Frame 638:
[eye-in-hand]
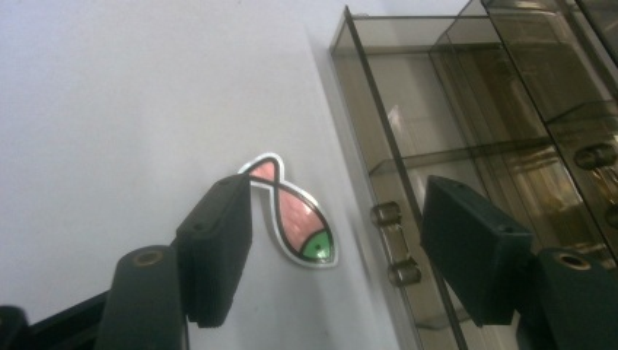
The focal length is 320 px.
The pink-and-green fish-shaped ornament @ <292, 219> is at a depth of 138 mm.
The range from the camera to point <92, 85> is 140 mm.
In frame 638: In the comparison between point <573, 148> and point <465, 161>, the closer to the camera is point <573, 148>.
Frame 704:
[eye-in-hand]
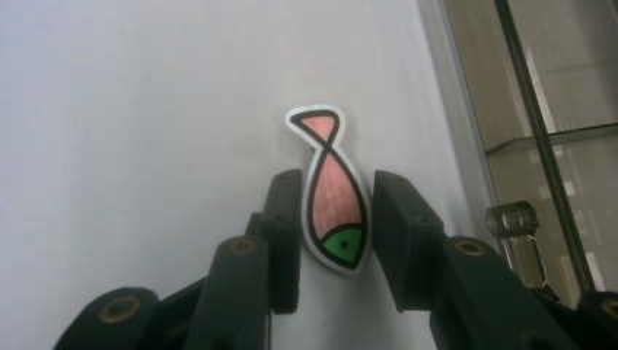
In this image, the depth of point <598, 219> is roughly 111 mm.
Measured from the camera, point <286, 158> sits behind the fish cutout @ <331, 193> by 25 mm.
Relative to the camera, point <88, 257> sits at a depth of 108 mm.
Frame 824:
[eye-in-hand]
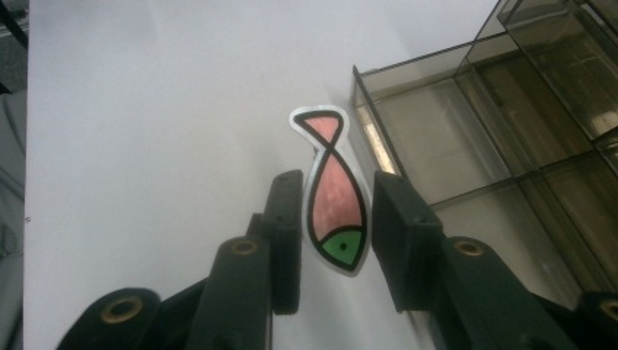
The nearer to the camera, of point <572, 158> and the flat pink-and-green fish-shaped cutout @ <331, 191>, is the flat pink-and-green fish-shaped cutout @ <331, 191>.
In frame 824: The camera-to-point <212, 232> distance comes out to 163 mm.
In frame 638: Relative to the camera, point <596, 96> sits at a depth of 130 mm.
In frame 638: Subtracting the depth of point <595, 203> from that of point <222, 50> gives 35 mm.
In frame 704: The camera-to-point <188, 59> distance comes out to 121 mm.
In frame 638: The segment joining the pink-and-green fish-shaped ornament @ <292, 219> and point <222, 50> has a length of 96 mm.
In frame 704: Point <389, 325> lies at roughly 104 mm from the camera.
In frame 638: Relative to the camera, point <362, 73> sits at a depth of 149 mm.
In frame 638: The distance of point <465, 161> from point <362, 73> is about 82 mm.
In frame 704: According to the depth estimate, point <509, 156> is 114 mm from the camera.
